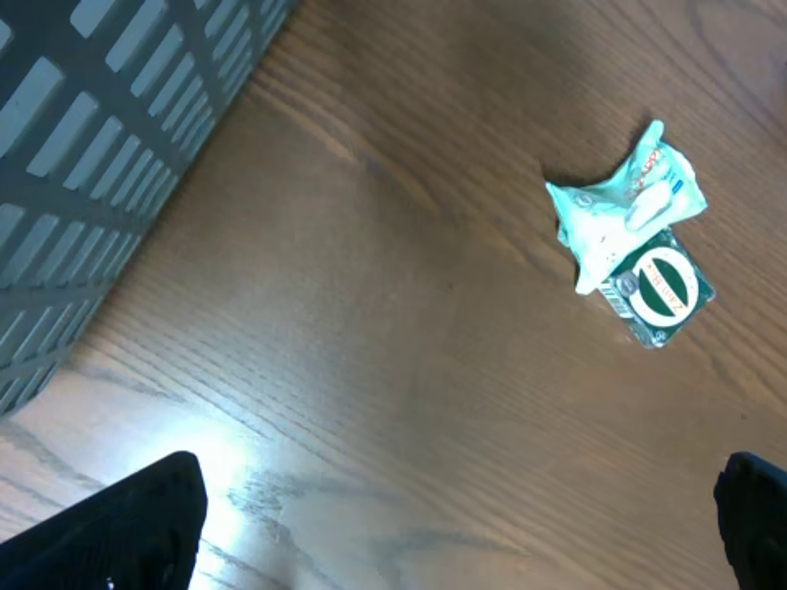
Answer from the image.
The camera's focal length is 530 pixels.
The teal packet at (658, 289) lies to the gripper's right.
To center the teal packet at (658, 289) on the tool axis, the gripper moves 14.2 cm right and 8.9 cm down.
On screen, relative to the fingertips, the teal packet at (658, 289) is higher.
